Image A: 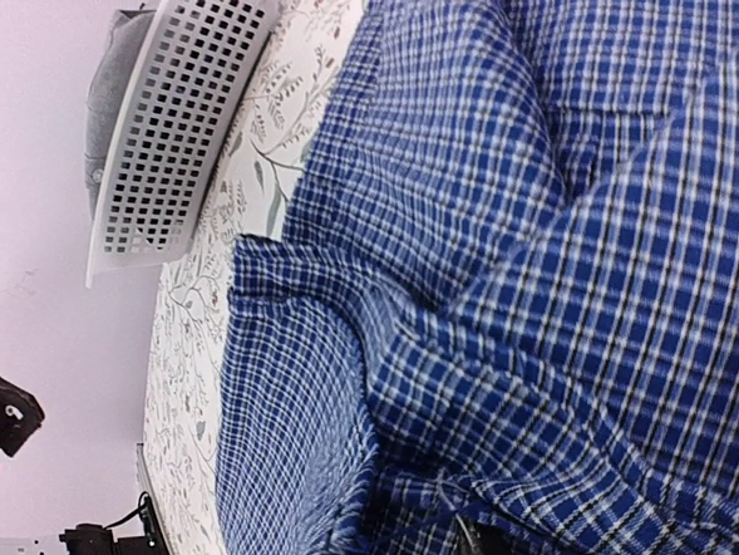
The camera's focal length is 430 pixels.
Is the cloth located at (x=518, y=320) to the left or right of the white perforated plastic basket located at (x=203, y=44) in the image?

Right

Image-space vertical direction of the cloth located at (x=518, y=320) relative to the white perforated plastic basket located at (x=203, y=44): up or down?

Down

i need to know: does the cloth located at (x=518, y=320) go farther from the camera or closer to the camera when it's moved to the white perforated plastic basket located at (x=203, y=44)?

Farther

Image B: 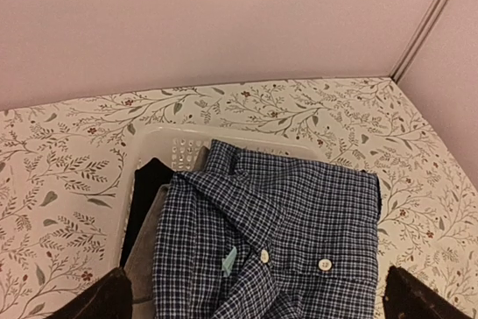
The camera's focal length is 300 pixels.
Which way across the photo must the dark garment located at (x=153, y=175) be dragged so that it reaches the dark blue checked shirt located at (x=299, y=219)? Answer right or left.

Right

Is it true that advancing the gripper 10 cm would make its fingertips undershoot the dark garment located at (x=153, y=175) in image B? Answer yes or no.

Yes

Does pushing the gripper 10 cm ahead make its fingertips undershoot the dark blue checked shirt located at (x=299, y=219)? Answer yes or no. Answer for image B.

Yes

